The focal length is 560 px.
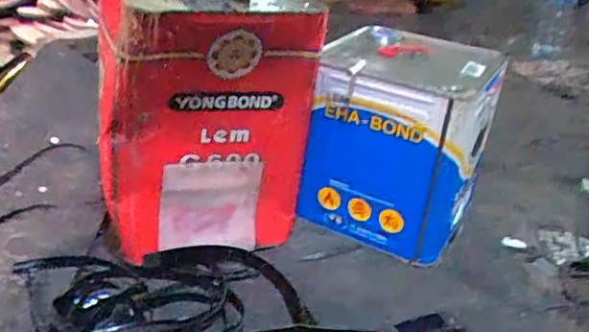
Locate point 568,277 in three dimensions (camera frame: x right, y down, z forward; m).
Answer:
(0.391, 0.159, 0.796)

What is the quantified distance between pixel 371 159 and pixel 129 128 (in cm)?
32.3

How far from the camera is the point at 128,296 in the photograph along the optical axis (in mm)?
699

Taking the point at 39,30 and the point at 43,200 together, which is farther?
the point at 39,30

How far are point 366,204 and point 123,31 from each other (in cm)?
40.0

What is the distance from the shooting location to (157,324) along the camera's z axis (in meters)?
0.637

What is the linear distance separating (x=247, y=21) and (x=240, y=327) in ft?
1.148

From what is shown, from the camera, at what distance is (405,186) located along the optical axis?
2.475 ft

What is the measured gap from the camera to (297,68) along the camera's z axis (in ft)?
2.291

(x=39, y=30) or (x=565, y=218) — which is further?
(x=39, y=30)

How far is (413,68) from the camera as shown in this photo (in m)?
0.809

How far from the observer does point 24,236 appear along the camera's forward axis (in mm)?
745

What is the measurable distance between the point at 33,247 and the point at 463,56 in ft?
2.176

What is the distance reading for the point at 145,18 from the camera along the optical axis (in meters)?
0.565

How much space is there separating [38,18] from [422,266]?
1.132 metres

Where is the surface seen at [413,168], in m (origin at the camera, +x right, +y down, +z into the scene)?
(0.158, 0.003, 0.737)

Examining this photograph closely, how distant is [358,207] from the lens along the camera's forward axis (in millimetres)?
800

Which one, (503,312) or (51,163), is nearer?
(503,312)

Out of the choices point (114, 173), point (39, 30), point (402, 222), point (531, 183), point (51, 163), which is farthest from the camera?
point (39, 30)

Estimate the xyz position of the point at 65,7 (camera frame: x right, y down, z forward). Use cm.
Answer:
(-55.6, -38.6, 135.6)

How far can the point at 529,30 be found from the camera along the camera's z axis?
162.9 centimetres

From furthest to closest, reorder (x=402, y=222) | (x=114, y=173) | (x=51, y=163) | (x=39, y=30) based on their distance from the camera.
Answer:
(x=39, y=30)
(x=51, y=163)
(x=402, y=222)
(x=114, y=173)

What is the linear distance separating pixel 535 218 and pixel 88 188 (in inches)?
28.16
